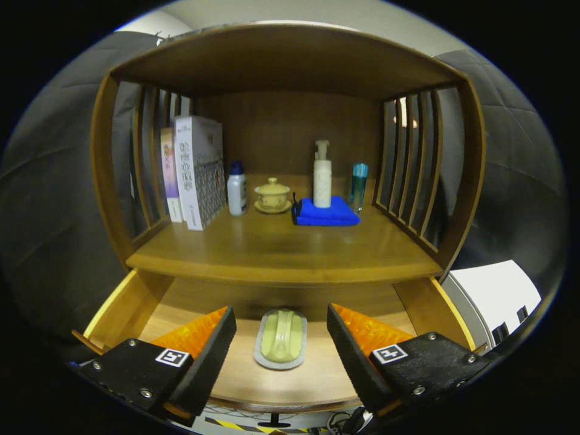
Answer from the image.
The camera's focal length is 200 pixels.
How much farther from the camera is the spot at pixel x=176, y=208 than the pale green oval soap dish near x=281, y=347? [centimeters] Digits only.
17.7
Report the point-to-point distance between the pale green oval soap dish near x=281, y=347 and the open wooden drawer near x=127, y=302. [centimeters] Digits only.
24.7
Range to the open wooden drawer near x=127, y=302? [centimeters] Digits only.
19.9
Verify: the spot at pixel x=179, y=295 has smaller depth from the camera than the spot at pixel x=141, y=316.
No.
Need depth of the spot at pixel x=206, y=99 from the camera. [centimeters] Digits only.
42.3
